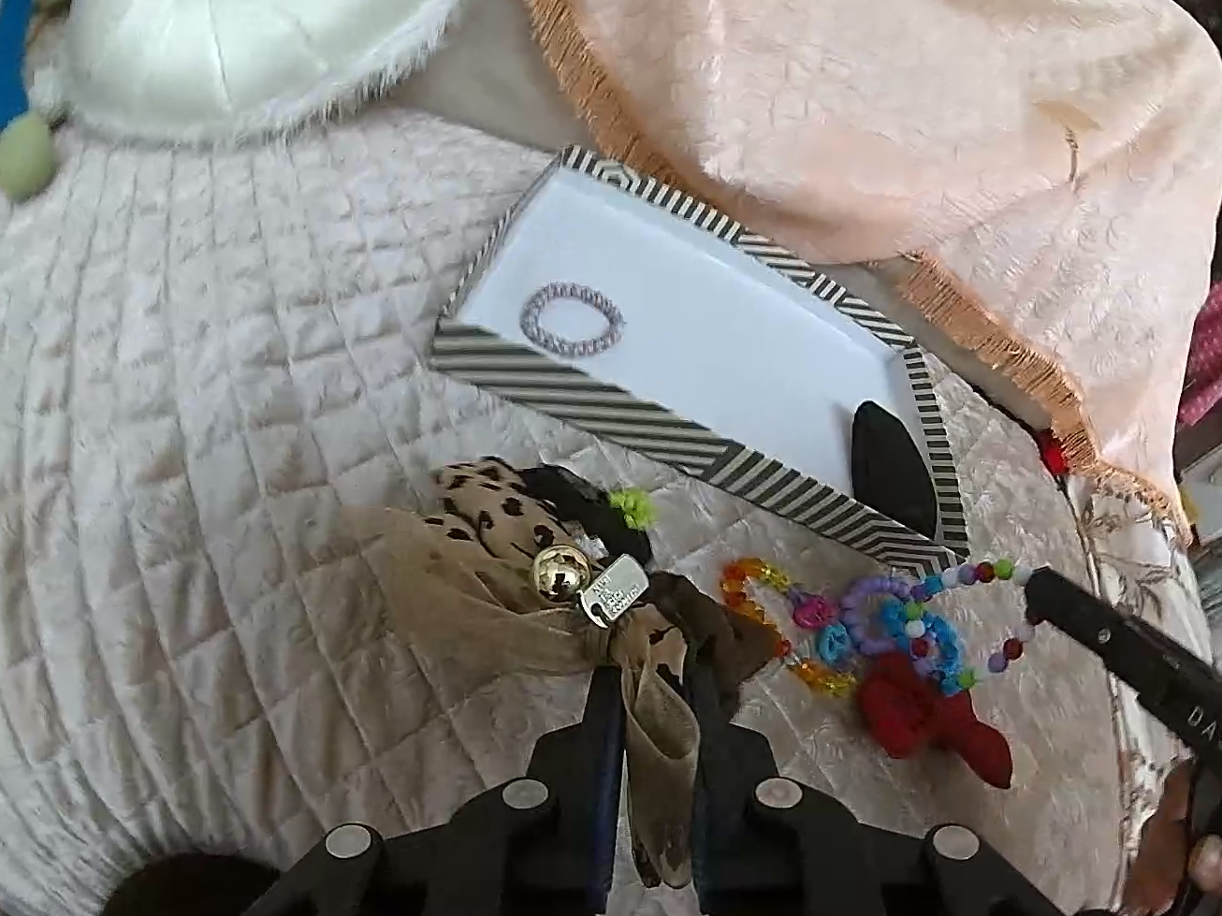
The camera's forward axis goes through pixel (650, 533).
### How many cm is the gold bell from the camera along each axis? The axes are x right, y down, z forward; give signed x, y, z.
-2.0, 0.8, 12.5

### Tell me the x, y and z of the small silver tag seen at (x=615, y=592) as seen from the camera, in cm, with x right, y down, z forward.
-0.9, 1.3, 12.3

